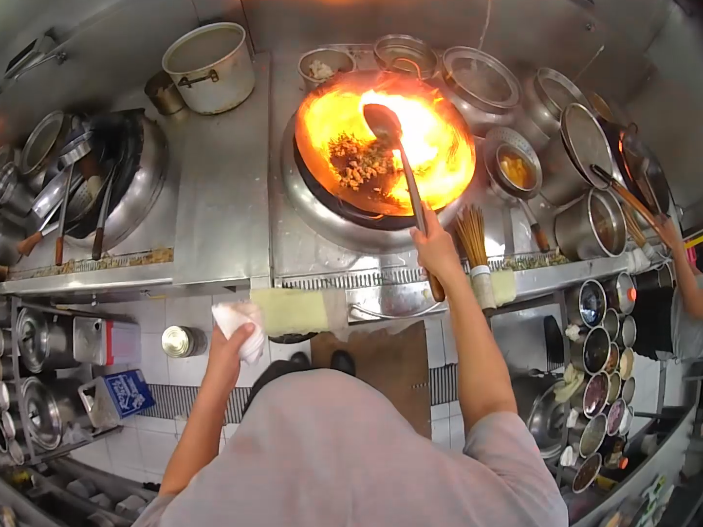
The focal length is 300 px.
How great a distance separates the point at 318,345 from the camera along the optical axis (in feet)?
4.993

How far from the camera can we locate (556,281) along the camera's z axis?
80.4 cm

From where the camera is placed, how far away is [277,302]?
2.278 ft

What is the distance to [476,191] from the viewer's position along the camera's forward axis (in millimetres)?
935

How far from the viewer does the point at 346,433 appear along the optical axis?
0.954ft

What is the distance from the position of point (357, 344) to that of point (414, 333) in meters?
0.315

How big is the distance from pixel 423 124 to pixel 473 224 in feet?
1.003

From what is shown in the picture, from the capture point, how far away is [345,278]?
80.4cm

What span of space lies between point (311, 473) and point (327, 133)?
0.726 metres

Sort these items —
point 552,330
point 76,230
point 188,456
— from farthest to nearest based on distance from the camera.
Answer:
point 552,330
point 76,230
point 188,456

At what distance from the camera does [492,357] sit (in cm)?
40.1

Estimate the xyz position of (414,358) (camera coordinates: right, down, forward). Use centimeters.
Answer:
(34.4, 50.3, 151.5)

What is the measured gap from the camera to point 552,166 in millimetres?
845

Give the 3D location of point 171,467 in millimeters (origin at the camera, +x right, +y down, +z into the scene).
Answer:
(-272, 326, 325)

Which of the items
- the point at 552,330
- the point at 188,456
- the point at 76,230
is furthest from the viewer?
the point at 552,330

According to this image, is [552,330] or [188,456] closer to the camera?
[188,456]

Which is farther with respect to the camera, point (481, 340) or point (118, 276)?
point (118, 276)

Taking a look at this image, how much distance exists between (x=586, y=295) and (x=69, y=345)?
233.1cm

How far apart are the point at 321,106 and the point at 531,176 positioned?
725mm

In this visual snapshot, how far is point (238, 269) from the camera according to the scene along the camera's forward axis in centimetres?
71.5

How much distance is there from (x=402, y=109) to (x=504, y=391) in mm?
689

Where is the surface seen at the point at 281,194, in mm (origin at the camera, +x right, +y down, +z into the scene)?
(-201, -201, 833)
